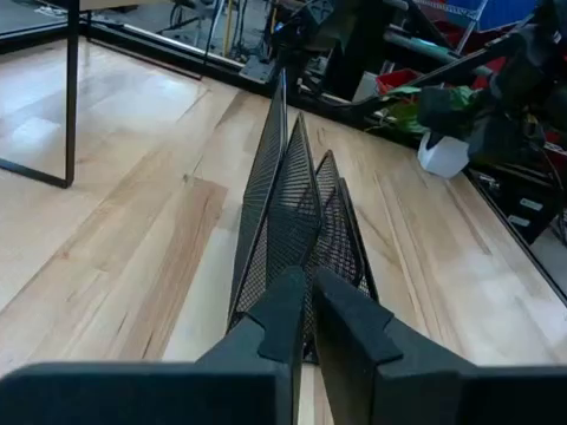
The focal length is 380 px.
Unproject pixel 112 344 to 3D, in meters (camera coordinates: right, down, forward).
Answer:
(-0.095, 0.073, 0.207)

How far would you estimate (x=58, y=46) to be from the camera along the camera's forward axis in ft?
1.769

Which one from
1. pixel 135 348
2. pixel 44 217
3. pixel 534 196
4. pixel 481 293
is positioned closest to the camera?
pixel 135 348

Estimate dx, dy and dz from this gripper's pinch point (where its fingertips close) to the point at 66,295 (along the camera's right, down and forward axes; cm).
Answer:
(-13.6, 2.9, 11.2)

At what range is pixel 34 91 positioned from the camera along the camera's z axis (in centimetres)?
40.3

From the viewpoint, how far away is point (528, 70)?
0.458 m

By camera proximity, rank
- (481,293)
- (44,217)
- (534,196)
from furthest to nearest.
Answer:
1. (534,196)
2. (481,293)
3. (44,217)

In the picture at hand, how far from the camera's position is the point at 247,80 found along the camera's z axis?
66.7cm

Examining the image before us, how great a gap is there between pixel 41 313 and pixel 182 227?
0.119 metres

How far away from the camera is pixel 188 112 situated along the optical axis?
0.485 meters

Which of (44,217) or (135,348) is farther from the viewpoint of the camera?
(44,217)

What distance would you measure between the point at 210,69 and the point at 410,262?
1.558ft

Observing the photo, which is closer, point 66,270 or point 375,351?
point 375,351

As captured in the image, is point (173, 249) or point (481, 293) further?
point (481, 293)

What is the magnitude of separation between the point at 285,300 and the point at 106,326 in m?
0.174

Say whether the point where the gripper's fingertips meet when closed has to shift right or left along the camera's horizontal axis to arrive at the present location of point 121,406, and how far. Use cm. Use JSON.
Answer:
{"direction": "left", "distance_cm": 2.2}

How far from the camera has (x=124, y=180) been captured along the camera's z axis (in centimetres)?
32.8

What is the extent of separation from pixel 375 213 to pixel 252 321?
430 millimetres

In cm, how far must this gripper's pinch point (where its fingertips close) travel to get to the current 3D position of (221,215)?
23.1

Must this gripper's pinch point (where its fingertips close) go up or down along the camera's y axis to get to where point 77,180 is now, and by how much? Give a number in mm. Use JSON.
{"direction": "up", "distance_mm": 47}

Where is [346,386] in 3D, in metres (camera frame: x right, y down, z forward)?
(0.012, 0.033, 0.072)

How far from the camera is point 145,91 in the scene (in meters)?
0.506

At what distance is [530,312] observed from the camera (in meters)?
0.416

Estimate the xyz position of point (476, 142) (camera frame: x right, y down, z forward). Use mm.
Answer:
(251, -91, 503)

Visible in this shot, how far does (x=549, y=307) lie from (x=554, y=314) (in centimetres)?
1.1

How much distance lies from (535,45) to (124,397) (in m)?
0.557

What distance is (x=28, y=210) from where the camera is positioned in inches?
10.46
